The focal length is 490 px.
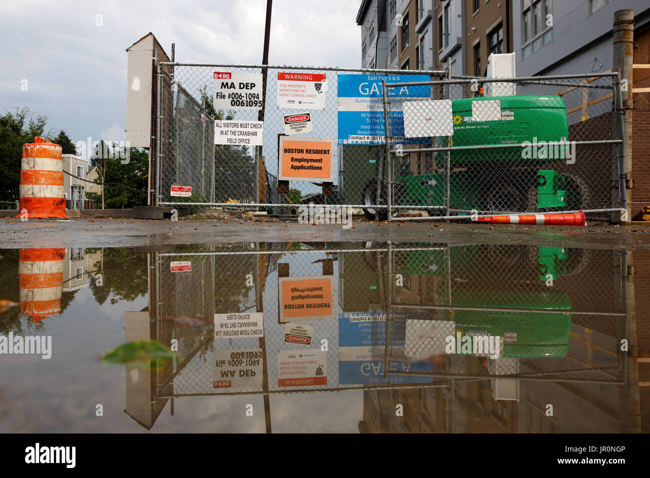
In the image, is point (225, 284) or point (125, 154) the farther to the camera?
point (125, 154)

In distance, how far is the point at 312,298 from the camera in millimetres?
2592

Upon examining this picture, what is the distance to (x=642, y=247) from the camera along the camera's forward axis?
15.8ft

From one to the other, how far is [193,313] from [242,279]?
0.87 m

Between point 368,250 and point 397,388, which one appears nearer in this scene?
point 397,388

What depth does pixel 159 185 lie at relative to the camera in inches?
348

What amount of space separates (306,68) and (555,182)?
4.80 m

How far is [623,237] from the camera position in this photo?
5980mm

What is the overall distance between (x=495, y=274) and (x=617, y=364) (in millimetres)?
1741

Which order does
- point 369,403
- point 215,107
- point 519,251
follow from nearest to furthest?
point 369,403
point 519,251
point 215,107

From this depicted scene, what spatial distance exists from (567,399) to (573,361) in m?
0.34

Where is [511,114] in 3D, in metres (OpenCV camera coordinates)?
(3.17, -2.12, 8.29)

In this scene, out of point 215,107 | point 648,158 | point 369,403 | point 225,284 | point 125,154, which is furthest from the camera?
point 125,154

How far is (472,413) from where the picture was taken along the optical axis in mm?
1179

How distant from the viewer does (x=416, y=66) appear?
1319 inches

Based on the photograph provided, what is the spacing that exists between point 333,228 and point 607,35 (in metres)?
11.6

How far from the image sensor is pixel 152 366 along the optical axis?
4.81 feet

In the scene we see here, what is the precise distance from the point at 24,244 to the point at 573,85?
8218 millimetres

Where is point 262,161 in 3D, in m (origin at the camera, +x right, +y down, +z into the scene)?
(-1.32, -1.65, 10.36)

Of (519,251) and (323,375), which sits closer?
(323,375)

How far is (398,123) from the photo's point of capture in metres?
8.69

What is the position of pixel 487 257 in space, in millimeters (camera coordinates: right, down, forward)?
(1349, 156, 4047)

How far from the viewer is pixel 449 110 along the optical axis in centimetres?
816
